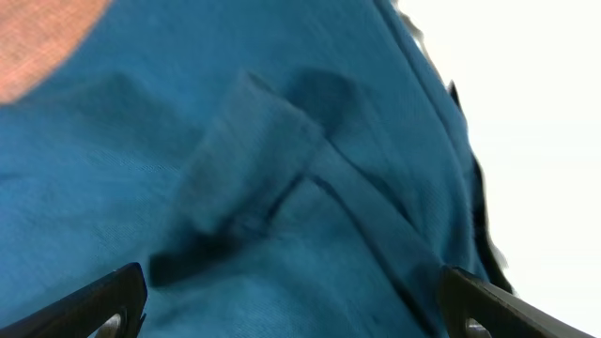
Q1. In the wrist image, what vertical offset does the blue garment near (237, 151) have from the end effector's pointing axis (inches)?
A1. up 0.9 inches

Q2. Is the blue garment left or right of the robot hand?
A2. left

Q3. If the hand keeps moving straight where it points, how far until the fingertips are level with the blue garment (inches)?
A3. 2.0 inches

